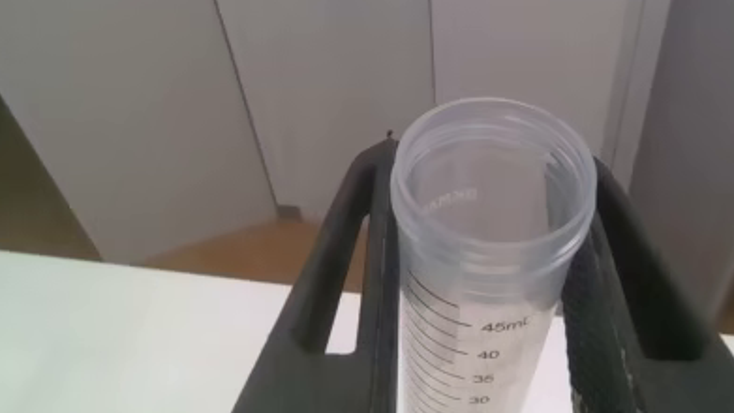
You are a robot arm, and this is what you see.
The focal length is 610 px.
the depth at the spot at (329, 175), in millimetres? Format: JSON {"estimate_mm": 1377}
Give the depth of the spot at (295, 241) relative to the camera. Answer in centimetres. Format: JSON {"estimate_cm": 143.8}
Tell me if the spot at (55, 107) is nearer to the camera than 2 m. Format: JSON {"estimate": true}
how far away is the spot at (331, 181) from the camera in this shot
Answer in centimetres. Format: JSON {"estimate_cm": 138.4}
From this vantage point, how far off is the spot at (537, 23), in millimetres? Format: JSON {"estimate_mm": 806}
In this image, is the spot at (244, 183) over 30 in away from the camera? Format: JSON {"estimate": true}
